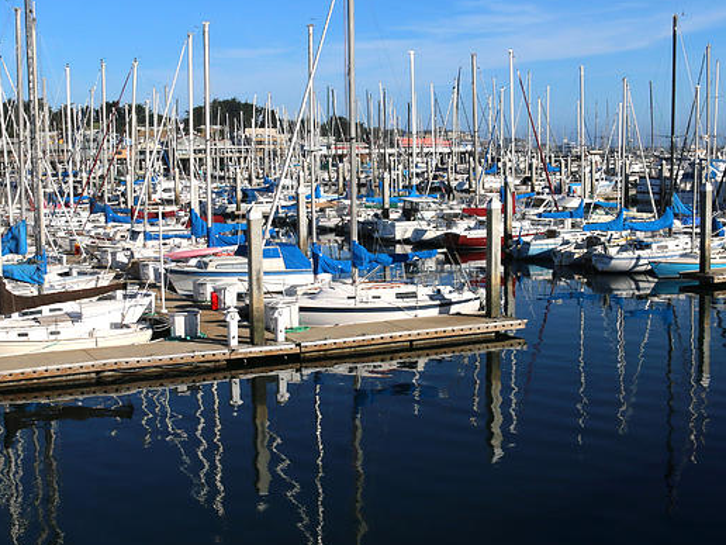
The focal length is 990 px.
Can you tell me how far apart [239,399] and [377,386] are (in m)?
3.30

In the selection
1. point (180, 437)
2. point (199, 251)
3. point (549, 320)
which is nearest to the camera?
point (180, 437)

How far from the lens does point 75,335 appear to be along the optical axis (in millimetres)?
24764

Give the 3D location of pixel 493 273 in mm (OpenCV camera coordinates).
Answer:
(3831, 40, 28864)

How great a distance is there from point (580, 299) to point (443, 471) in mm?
21313

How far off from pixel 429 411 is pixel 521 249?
28.4m

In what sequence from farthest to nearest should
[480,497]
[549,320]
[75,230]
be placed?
1. [75,230]
2. [549,320]
3. [480,497]

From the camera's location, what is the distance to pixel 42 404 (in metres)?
22.2

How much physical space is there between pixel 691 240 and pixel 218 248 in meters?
21.9

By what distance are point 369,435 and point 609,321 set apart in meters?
15.2

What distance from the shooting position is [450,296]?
2948cm

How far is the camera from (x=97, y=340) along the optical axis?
25077 millimetres

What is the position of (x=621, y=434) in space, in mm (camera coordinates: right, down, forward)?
(5061, 3169, 19220)

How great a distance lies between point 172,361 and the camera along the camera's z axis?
24003 millimetres

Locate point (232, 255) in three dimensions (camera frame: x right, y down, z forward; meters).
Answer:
(-4.95, -0.65, 37.83)

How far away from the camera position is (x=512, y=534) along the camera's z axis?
14.3m

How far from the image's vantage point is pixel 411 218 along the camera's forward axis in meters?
59.0

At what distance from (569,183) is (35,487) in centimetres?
6387

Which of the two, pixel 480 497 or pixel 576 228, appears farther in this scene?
pixel 576 228

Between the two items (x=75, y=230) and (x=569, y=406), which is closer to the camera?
(x=569, y=406)

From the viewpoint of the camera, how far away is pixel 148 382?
2395 centimetres

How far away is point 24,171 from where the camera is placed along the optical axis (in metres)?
36.9
